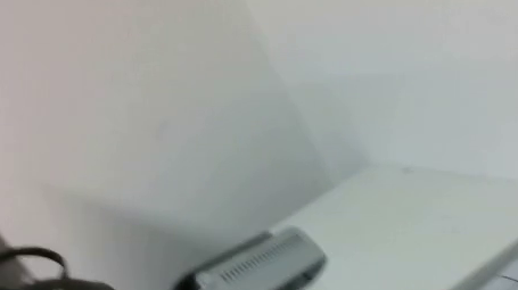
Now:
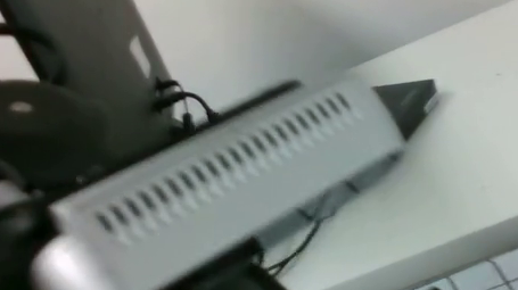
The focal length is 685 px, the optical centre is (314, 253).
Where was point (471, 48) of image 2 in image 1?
[308, 230]
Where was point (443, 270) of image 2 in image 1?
out of view
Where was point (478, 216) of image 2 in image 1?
out of view
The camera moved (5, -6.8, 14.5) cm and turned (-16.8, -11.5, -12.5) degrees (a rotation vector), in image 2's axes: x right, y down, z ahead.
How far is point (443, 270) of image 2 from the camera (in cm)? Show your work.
Same point in image 1: out of view, so can't triangulate
Depth by eye ≈ 66.3 cm
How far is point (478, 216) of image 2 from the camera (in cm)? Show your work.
Same point in image 1: out of view, so can't triangulate
Depth by eye ≈ 66.3 cm
